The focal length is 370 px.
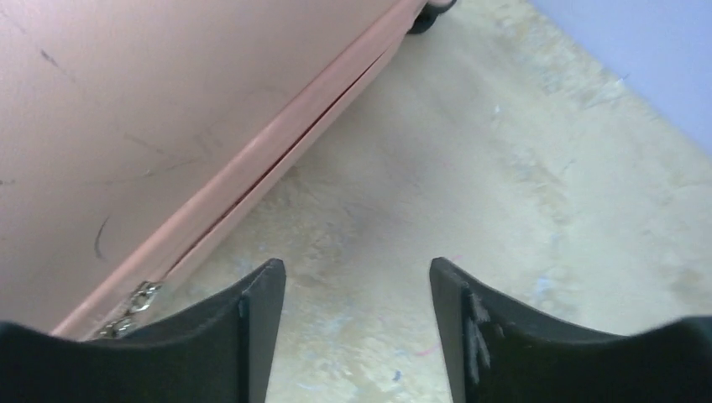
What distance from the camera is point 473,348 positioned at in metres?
0.076

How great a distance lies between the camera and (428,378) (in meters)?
0.275

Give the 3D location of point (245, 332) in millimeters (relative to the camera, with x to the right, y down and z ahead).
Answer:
(-26, 34, 82)

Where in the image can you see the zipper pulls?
(134,307)

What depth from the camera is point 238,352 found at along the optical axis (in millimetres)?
77

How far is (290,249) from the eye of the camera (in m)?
0.287

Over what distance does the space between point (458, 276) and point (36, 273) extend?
0.131 metres

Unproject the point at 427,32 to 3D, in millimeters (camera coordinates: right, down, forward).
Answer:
(69, -154, 382)

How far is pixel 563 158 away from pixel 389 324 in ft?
0.779

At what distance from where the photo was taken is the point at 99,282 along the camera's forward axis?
13.2cm

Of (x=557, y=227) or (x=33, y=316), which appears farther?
(x=557, y=227)

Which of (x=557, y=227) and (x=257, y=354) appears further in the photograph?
(x=557, y=227)

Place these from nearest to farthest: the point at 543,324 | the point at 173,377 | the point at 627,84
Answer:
the point at 173,377 < the point at 543,324 < the point at 627,84

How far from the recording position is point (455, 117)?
35.5 cm

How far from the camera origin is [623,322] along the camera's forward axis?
1.044 feet

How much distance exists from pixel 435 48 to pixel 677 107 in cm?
27.0

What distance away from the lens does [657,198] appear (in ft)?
1.210

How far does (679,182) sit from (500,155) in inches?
8.01
